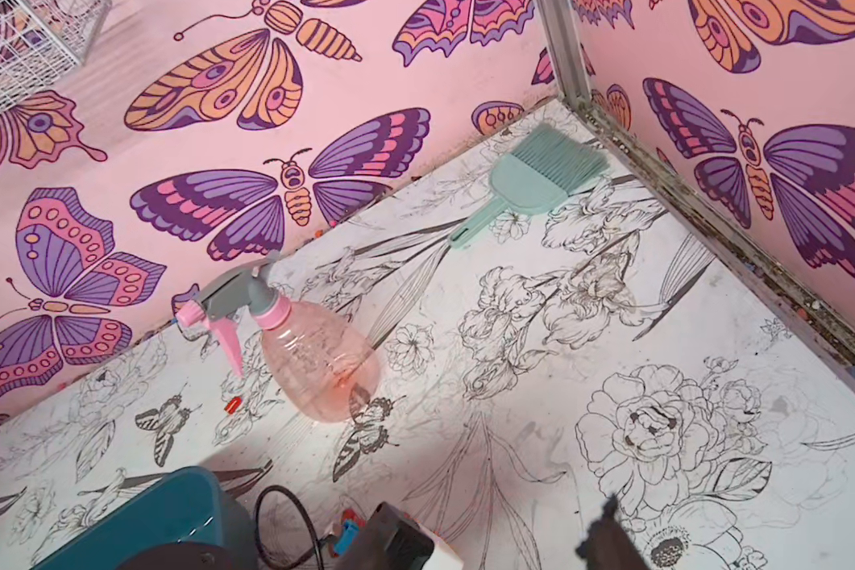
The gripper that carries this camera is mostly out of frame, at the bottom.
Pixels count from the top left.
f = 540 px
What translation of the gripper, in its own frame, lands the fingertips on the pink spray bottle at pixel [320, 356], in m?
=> 0.150 metres left, 0.210 metres down, 0.325 metres forward
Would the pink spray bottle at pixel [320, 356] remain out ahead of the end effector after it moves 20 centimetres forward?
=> yes
